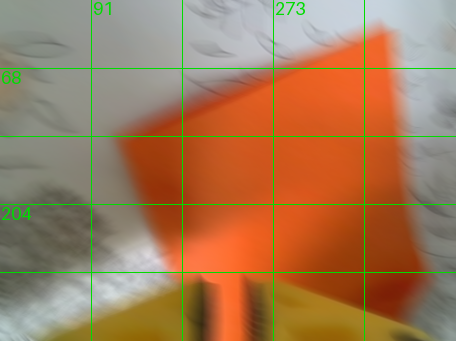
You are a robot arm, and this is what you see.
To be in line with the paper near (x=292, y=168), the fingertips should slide 0.019 meters right.
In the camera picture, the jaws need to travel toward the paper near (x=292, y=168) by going up.
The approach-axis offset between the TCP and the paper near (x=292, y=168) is 0.038 meters.
